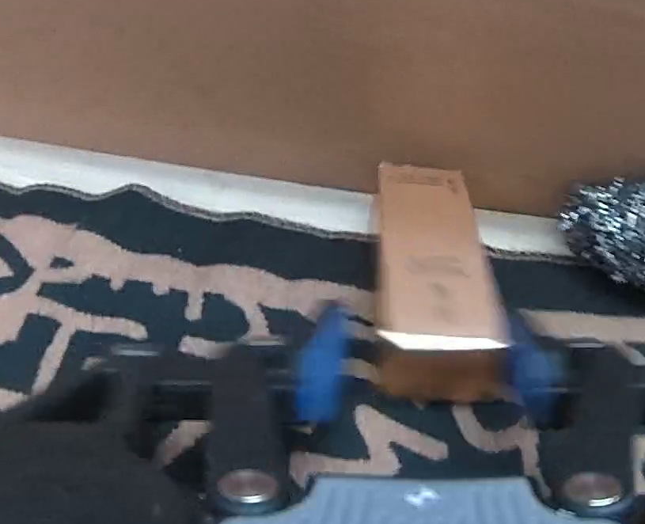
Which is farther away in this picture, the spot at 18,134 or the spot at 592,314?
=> the spot at 18,134
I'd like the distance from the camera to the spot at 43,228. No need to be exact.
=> 0.20 meters
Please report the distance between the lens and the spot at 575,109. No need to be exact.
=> 0.18 meters
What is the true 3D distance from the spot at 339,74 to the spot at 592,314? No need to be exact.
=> 0.12 meters
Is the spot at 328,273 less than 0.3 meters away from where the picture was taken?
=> yep
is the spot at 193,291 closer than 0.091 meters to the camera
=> nope
